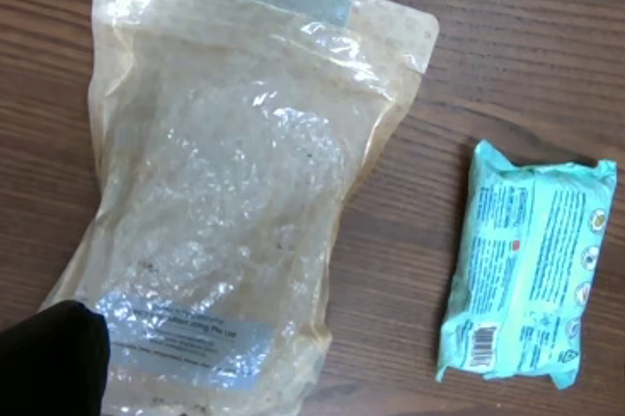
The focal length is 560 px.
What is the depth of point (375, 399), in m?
0.302
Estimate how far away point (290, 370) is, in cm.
26.5
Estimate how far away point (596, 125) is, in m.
0.306
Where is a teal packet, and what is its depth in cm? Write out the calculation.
Location: (538, 205)
Edges: (506, 375), (545, 166)
Apparent size = √((545 − 506)² + (375 − 166)²) = 213 px
True size ≈ 11.5 cm
Depth = focal length × true size ÷ apparent size = 560 × 11.5 ÷ 213 = 30.2 cm
